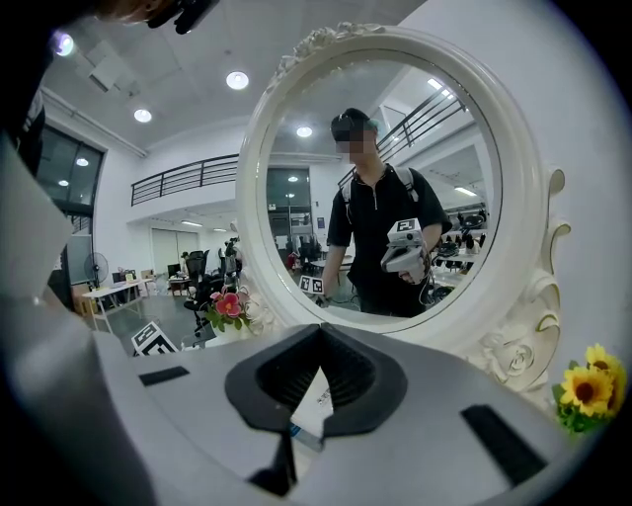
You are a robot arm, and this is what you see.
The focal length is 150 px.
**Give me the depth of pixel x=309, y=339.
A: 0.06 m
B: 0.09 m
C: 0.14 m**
B

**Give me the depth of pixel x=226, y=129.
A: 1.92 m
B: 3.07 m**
B

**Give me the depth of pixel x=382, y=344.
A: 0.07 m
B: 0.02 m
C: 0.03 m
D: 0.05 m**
A

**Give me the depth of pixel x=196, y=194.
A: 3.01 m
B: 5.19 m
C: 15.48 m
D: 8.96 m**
A

